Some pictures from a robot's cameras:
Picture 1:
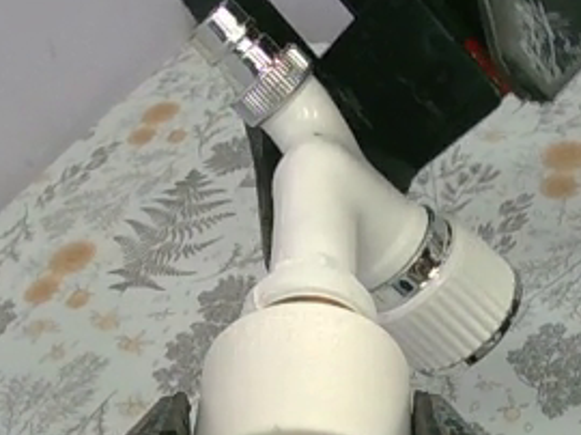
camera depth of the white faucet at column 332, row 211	7 inches
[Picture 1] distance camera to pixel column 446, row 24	10 inches
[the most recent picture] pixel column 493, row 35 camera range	6 inches
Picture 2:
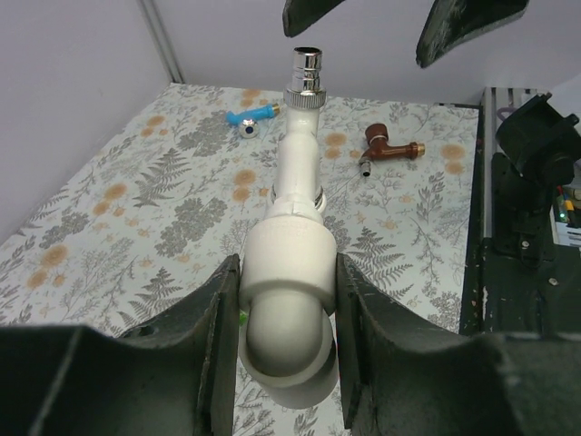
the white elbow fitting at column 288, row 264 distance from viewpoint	5 inches
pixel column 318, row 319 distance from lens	5 inches
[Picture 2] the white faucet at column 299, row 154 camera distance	7 inches
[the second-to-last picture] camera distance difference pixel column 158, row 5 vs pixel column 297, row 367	33 inches
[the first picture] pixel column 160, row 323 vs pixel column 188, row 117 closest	pixel column 160, row 323
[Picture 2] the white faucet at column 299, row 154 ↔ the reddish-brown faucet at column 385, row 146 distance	18 inches
